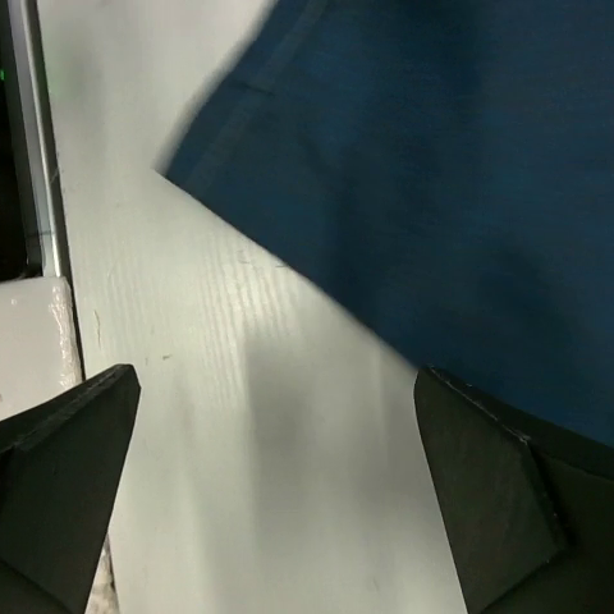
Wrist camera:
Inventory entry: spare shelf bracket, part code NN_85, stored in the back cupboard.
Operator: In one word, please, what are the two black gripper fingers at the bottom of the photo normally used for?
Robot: Grasping
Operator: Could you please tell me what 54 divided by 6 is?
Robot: 9
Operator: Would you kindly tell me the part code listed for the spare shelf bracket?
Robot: NN_85
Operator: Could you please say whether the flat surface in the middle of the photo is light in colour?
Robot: Yes, it is
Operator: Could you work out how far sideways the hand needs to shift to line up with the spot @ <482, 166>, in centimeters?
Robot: 8.8 right
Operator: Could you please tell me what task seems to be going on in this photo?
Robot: Handling a dark blue cloth
